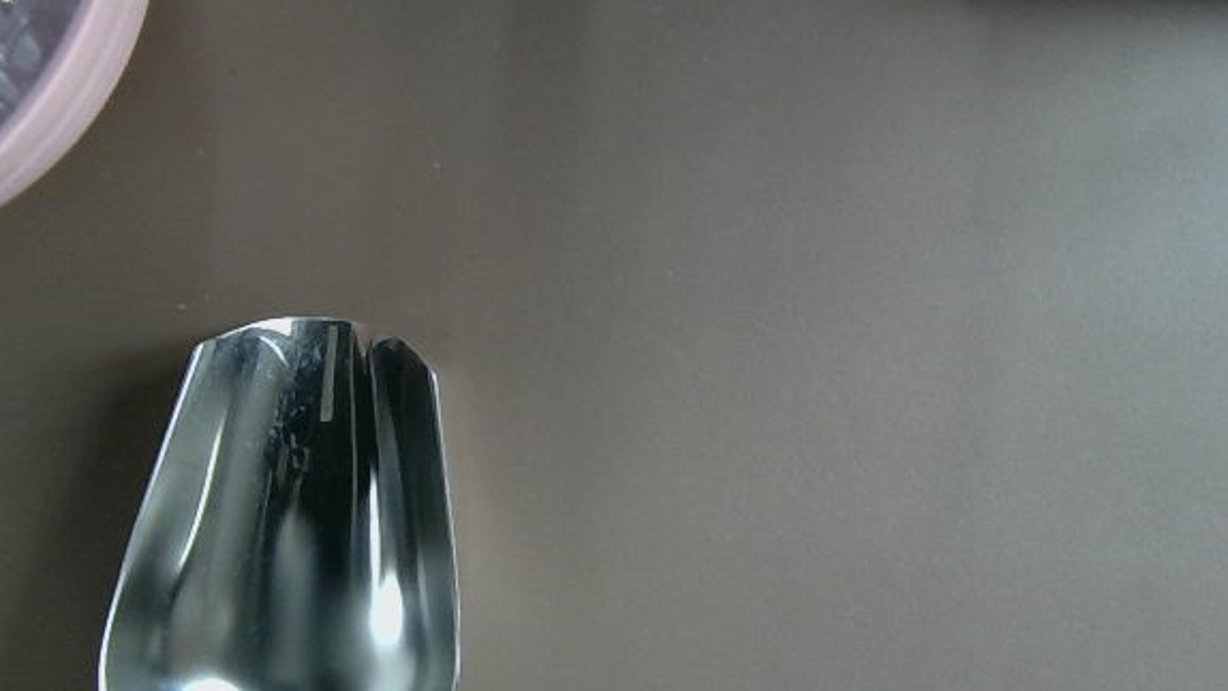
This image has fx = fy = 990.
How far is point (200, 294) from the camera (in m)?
0.307
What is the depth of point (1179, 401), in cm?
33.1
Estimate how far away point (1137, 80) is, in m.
0.322
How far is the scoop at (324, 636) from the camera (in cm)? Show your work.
Real size ≈ 9.9 cm
Edge pixels: (120, 581), (457, 672)
Size in the image = √((457 - 120)² + (672 - 581)²) = 349 px
Distance from the camera = focal length · real size / size in the image = 990 · 9.9 / 349 = 28.1 cm
